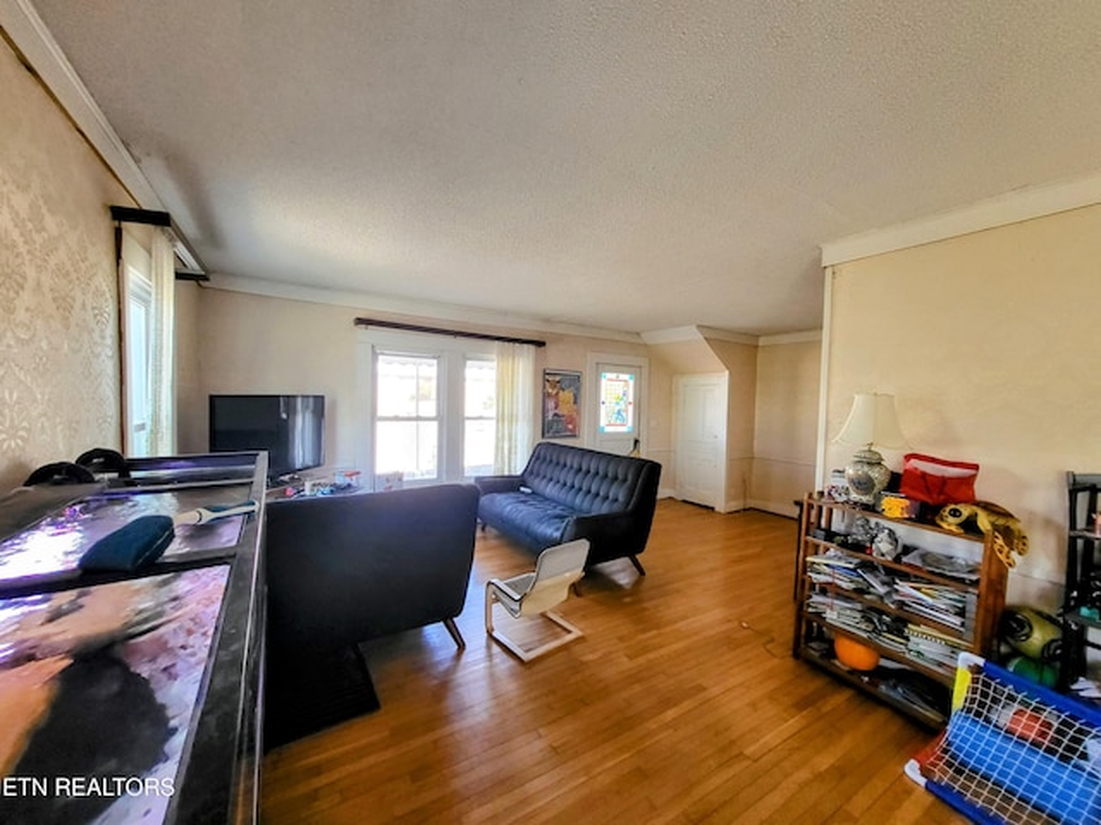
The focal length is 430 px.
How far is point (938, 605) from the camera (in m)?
1.812
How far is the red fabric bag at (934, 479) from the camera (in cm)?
186.7
